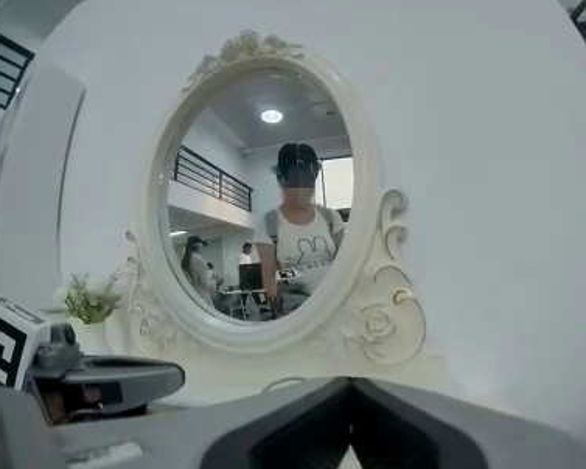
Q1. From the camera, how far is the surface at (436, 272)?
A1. About 13.6 inches

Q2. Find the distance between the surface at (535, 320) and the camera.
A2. About 10.9 inches

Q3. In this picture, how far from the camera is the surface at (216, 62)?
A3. About 20.5 inches

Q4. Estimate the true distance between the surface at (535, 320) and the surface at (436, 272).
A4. About 9.7 inches

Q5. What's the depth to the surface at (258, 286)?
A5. About 18.7 inches

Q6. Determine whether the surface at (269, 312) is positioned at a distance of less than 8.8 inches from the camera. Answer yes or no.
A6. No

